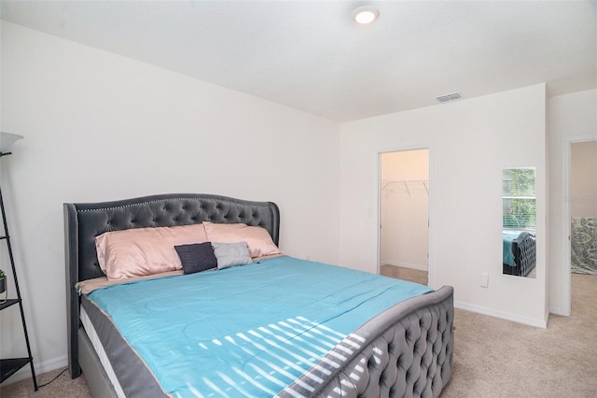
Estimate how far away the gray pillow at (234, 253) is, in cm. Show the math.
Edge pixels: (214, 255), (249, 249)
Actual size ≈ 31.8 cm
Size in the image = √((249 - 214)² + (255 - 249)²) = 36 px
Focal length ≈ 300 px
Depth = focal length × actual size / size in the image = 300 × 31.8 / 36 = 265.0 cm
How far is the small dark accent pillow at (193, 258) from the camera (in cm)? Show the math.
Edge pixels: (179, 258), (214, 250)
Actual size ≈ 30.1 cm
Size in the image = √((214 - 179)² + (258 - 250)²) = 36 px
Depth = focal length × actual size / size in the image = 300 × 30.1 / 36 = 250.8 cm
